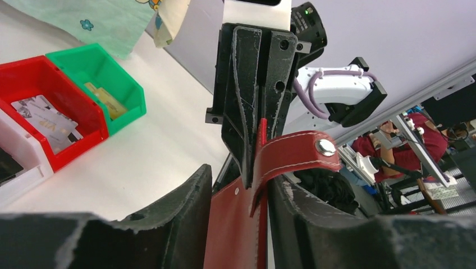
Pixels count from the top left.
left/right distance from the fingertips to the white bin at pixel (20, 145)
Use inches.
left: 13.0
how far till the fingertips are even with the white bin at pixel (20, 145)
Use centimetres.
13.9
